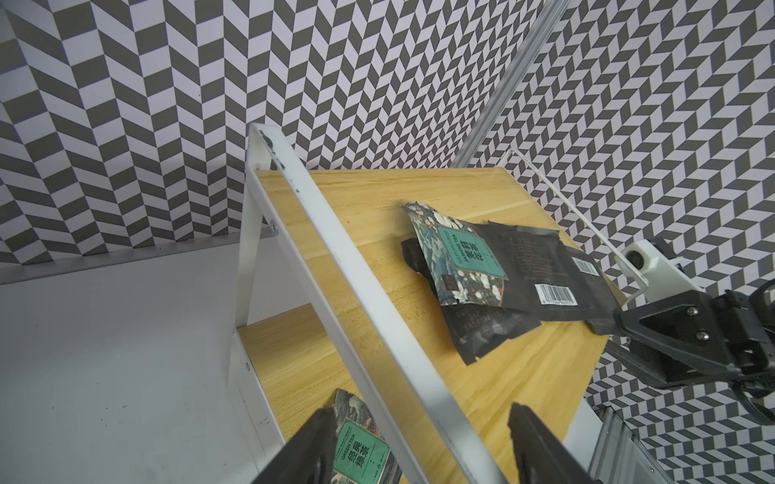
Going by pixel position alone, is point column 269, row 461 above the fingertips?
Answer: No
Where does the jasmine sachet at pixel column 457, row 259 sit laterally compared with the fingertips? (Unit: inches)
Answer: Right 1.3in
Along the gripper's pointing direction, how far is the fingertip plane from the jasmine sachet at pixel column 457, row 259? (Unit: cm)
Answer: 8.6cm
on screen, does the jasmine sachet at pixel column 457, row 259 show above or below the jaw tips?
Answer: Above
